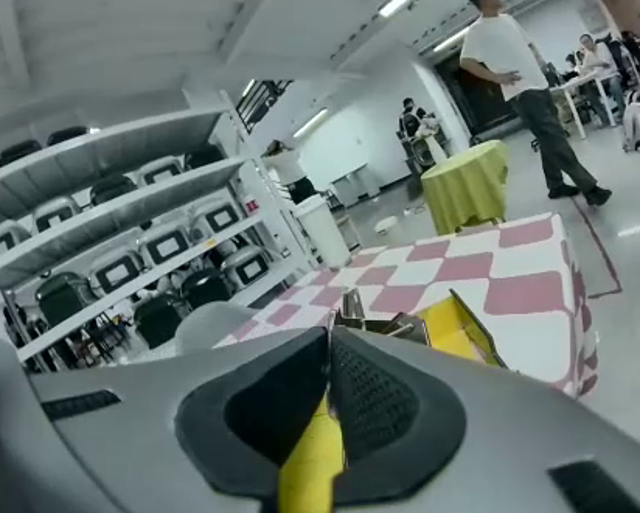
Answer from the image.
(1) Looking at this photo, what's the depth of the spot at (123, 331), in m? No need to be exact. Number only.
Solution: 4.06
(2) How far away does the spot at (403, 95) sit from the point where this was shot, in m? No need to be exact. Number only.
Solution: 3.67
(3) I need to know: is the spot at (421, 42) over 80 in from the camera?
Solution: Yes.
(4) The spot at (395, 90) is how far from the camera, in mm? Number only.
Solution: 3694
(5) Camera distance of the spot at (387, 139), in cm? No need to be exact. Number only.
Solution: 433
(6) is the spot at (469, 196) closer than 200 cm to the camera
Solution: Yes.
